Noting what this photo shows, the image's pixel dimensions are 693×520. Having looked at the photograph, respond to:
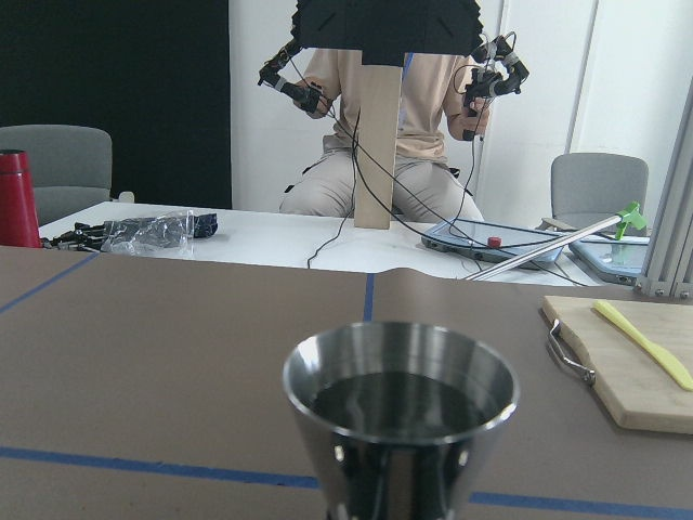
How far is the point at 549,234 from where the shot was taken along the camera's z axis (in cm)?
120.7

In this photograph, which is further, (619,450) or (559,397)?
(559,397)

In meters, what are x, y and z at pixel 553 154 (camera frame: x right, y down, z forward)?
(1.013, -0.531, 2.469)

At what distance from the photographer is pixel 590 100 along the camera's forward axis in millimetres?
2376

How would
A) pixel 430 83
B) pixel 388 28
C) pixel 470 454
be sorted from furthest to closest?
pixel 430 83
pixel 388 28
pixel 470 454

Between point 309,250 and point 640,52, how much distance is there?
208.7 centimetres

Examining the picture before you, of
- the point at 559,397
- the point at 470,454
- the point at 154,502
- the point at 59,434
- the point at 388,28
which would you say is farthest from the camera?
the point at 388,28

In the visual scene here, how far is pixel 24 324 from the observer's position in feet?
1.72

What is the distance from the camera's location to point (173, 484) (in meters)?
0.33

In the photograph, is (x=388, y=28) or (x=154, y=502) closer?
(x=154, y=502)

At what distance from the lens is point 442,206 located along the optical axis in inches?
59.24

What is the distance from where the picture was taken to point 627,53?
7.566ft

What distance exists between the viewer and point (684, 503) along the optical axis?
0.33 meters

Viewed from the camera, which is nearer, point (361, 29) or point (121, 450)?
point (121, 450)

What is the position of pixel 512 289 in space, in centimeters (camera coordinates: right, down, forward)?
(22.3, 3.6, 67.9)

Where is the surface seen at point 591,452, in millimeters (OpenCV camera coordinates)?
(185, 143, 379)

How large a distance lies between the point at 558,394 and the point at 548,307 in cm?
16.9

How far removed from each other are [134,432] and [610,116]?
259.9 centimetres

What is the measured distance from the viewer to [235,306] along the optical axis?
0.59m

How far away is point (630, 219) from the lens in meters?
1.20

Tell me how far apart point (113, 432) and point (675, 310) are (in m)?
0.61

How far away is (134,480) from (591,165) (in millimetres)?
2124

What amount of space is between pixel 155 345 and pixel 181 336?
0.091 ft
